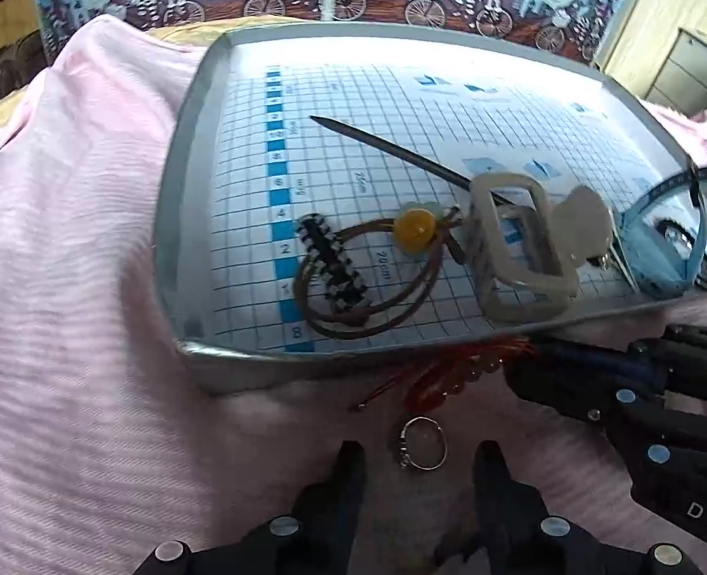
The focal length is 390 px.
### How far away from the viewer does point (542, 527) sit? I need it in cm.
Somewhere near 6.3 centimetres.

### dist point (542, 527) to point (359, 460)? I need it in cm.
Looks like 5.4 centimetres.

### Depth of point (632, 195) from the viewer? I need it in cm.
Looks like 21.4 centimetres.

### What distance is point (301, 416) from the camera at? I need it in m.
It's 0.117 metres away.

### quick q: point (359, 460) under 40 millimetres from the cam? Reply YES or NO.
NO

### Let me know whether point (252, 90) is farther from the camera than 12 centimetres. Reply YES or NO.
YES

